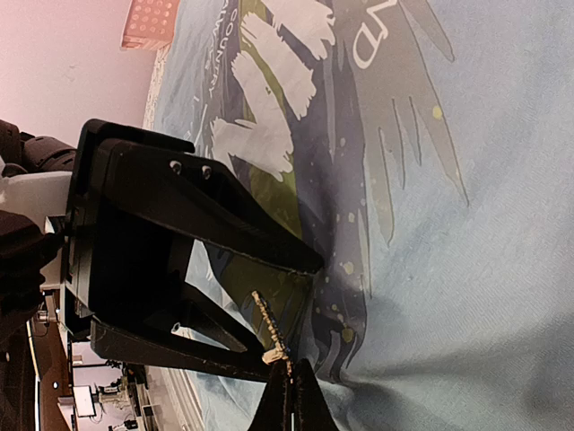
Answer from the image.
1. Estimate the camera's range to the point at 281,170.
0.136 m
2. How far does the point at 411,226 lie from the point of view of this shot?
0.080 m
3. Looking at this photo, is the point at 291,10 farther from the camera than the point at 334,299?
Yep
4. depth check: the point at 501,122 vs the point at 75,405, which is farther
The point at 75,405
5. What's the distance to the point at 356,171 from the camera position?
0.098 m
